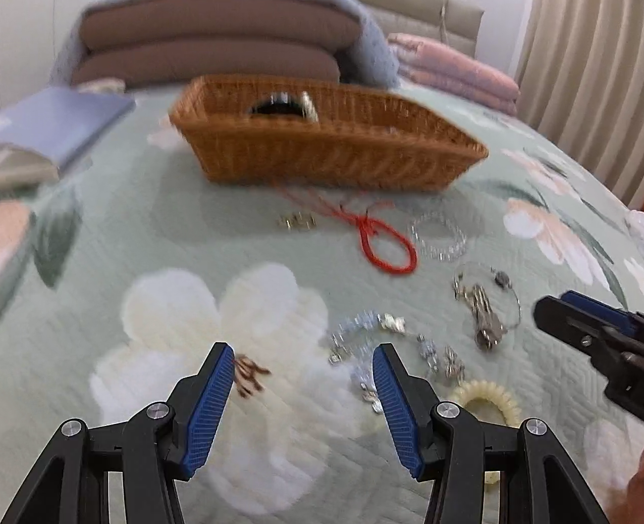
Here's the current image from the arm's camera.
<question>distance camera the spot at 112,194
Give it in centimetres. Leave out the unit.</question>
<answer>21.7</answer>
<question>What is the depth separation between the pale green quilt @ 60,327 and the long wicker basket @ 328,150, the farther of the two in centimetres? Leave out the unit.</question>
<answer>10.4</answer>
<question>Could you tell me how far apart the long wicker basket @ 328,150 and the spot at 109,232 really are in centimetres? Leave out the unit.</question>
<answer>17.4</answer>
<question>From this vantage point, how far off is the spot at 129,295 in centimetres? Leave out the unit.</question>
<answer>15.1</answer>
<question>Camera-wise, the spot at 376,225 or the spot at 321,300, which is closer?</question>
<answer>spot at 321,300</answer>
